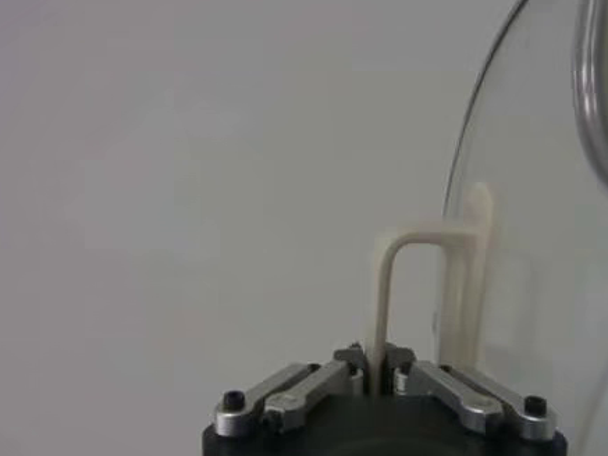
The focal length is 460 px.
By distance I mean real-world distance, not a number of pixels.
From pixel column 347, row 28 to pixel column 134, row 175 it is 10 in.
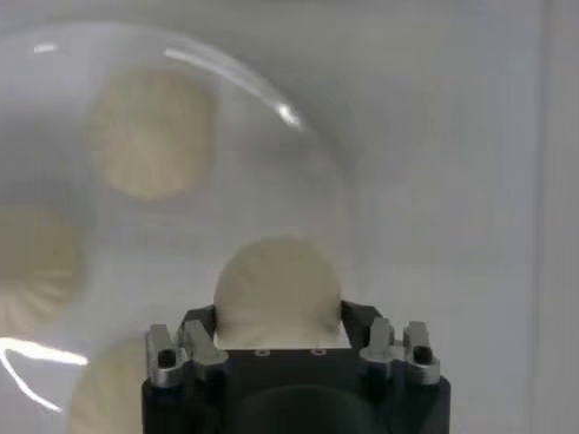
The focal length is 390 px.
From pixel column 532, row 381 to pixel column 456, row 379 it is 3 in.
